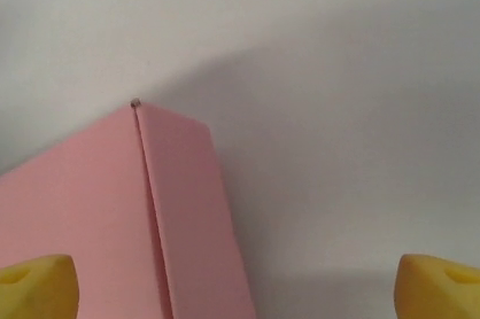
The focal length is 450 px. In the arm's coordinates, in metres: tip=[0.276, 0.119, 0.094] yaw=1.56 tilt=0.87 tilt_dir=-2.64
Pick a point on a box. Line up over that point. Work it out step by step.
Box: pixel (131, 251)
Where the gripper would land: (354, 251)
Error right in the image ≈ -0.055 m
Error up in the image ≈ 0.001 m
Image right, in the arm's axes = (cos(yaw), sin(yaw)) = (cos(1.56), sin(1.56)) = (0.011, 1.000)
Image up, in the arm's axes = (-sin(yaw), cos(yaw)) = (-1.000, 0.011)
Move = error right * image right + error up * image up = -0.055 * (0.011, 1.000) + 0.001 * (-1.000, 0.011) = (-0.002, -0.055) m
Goal = tip + move = (0.276, 0.119) + (-0.002, -0.055) = (0.274, 0.064) m
Length of the move = sqrt((-0.002)^2 + (-0.055)^2) = 0.055 m
Already lined up (within 0.02 m)? 0.055 >= 0.02, so no
